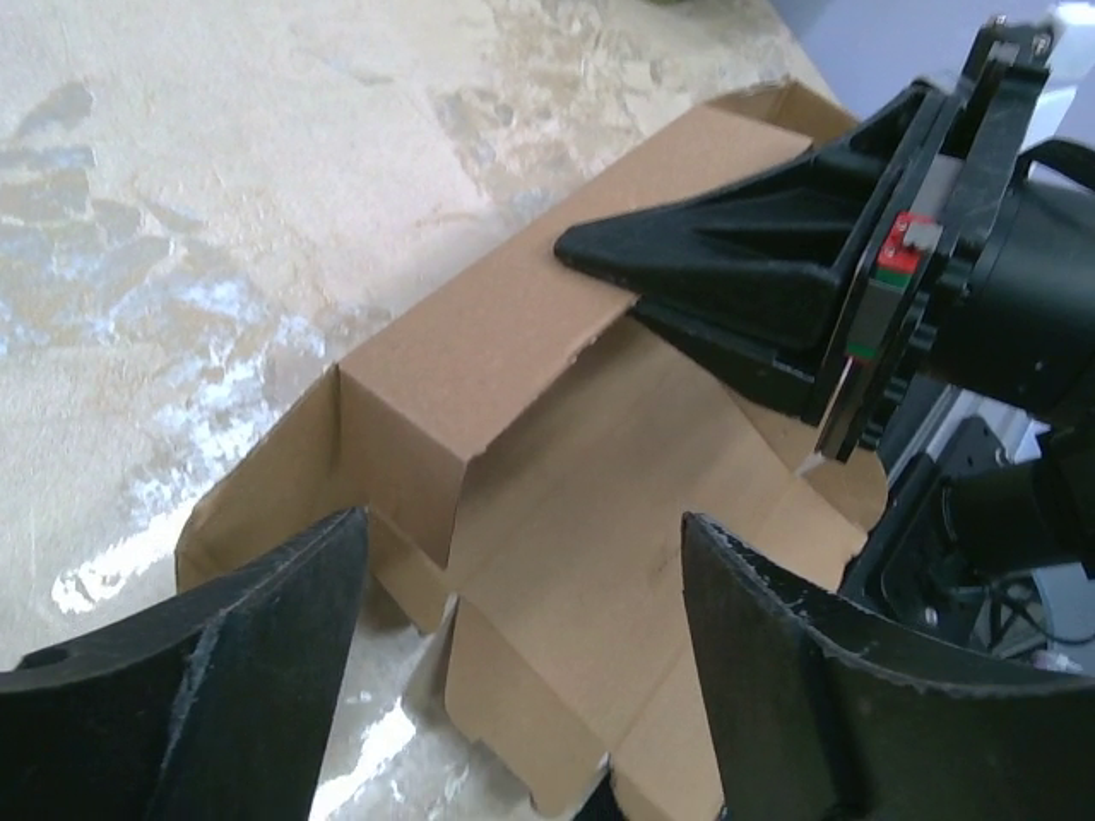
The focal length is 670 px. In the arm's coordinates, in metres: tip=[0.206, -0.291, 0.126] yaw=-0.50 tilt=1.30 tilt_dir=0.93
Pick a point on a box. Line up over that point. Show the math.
Box: at (526, 443)
Spot straight below the gripper: (390, 597)
Gap right in the picture ≈ 0.053 m
Gap up in the picture ≈ 0.070 m
Picture right, in the arm's axes = (cos(yaw), sin(yaw)) = (cos(-0.50), sin(-0.50)) = (0.878, -0.479)
Picture up, in the arm's axes = (-sin(yaw), cos(yaw)) = (0.479, 0.878)
Move = gap right × picture right + gap up × picture up = 0.053 × (0.878, -0.479) + 0.070 × (0.479, 0.878) = (0.080, 0.036) m
Target = tip + move = (0.206, -0.291) + (0.080, 0.036) = (0.286, -0.255) m
Distance to move = √(0.080² + 0.036²) = 0.088 m
Lined up before the move (within 0.02 m)? 0.088 ≥ 0.02, so no
